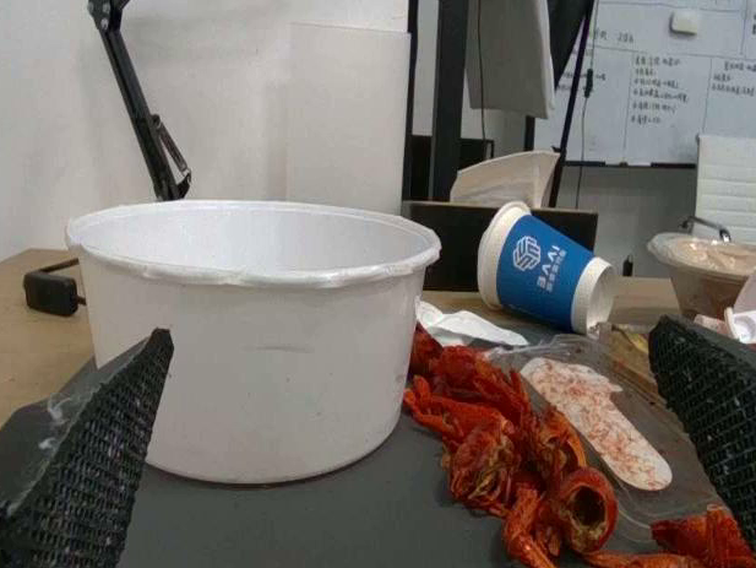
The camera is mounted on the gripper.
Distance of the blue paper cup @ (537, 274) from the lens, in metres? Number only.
0.597
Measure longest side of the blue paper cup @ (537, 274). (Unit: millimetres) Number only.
138
